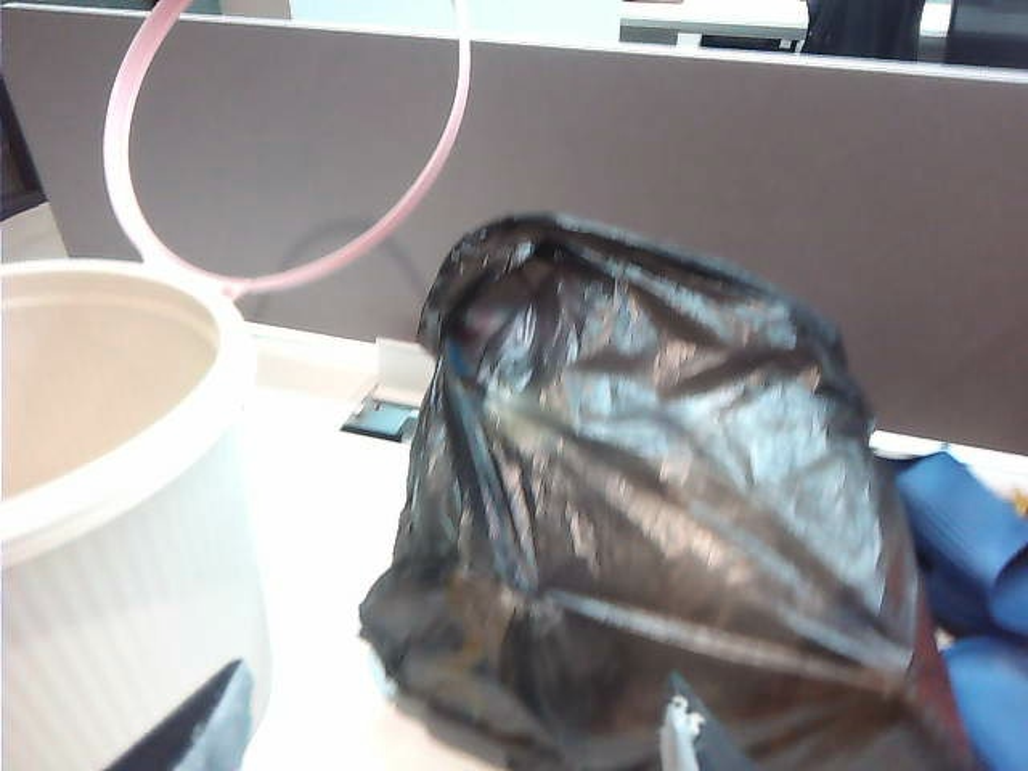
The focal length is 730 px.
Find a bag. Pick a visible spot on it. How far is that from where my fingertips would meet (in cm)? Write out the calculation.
Where the fingertips would meet: pixel (455, 667), depth ~ 9.6 cm
Bag: pixel (651, 498), depth ~ 38.5 cm
Ahead = object depth - fingertip depth = 38.5 - 9.6 = 28.9 cm
Right of the fingertips ~ 7.6 cm
Down from the fingertips ~ 2.4 cm
Total distance = sqrt(ahead**2 + right**2 + down**2) = sqrt(28.9**2 + 7.6**2 + 2.4**2) = 30.0 cm
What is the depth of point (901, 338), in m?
0.629
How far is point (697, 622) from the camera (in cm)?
36.5
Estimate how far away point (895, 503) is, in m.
0.400
